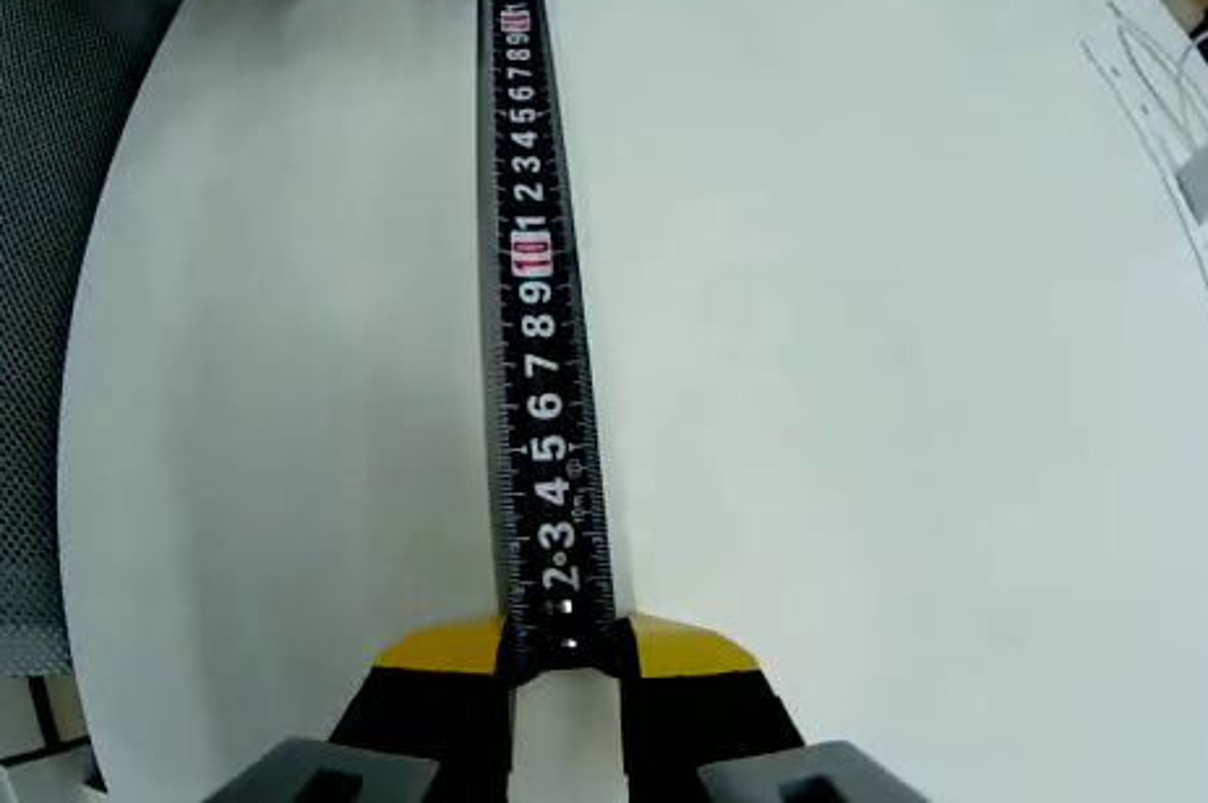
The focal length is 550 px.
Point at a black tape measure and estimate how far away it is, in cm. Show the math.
Pixel: (549, 481)
Edge pixels: (494, 323), (582, 317)
Apparent span = sqrt((582 - 494)^2 + (323 - 317)^2) = 88 px
True span: about 2.1 cm
Distance from the camera = focal length * true span / apparent span = 550 * 2.1 / 88 = 13.1 cm
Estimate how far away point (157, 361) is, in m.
0.150
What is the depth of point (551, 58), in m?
0.162
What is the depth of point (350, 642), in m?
0.125
